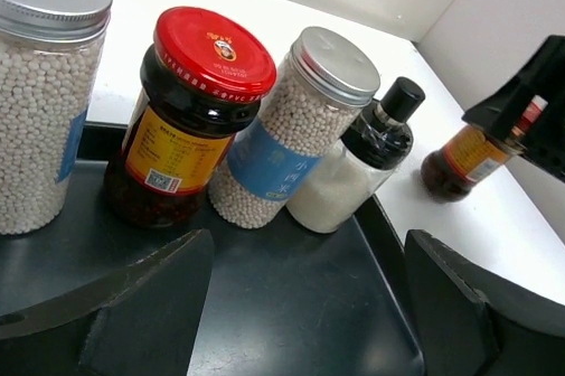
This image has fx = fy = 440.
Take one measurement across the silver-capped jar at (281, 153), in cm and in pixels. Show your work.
Actual span ≈ 15.3 cm
Edges: (238, 224), (349, 43)
Span in pixels = √((349 − 238)² + (224 − 43)²) = 212 px
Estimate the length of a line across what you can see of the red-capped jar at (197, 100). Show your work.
Actual span ≈ 13.9 cm
Edges: (150, 226), (228, 19)
Span in pixels = √((228 − 150)² + (226 − 19)²) = 221 px
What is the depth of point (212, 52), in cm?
21.9
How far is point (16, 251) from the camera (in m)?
0.24
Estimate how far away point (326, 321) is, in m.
0.33
